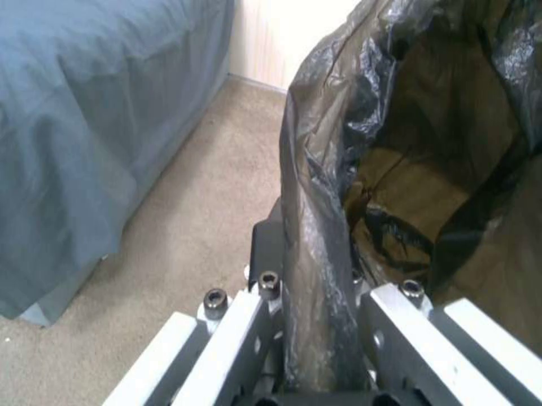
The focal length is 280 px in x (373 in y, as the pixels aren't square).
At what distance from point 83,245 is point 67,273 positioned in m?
0.03

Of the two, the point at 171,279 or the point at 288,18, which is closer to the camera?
the point at 171,279

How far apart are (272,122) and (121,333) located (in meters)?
0.57

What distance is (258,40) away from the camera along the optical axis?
34.43 inches

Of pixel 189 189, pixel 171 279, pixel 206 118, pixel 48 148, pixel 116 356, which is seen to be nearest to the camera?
pixel 48 148

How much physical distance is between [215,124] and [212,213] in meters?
0.27

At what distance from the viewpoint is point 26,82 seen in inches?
9.50

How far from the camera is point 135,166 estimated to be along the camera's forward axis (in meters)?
0.39

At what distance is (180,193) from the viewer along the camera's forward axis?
1.950 feet

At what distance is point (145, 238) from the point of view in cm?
51.6

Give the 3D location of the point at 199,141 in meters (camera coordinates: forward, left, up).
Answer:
(0.712, 0.179, 0.130)

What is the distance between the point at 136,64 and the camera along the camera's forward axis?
0.36 m

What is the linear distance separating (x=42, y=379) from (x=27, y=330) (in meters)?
0.07

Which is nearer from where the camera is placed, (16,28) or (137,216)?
(16,28)

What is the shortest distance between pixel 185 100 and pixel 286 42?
46.1 centimetres

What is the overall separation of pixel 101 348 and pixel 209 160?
0.38 metres

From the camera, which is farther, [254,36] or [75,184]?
[254,36]

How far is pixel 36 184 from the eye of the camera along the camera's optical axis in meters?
0.25

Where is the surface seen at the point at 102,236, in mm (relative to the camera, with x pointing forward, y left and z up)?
(319, 192, -24)

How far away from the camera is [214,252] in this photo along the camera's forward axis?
524 millimetres

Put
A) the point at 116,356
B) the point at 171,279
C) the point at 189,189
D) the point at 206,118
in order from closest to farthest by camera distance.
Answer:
the point at 116,356, the point at 171,279, the point at 189,189, the point at 206,118

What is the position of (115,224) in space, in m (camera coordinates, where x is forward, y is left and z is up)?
(0.336, 0.185, -0.014)

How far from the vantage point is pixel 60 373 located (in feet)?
1.22
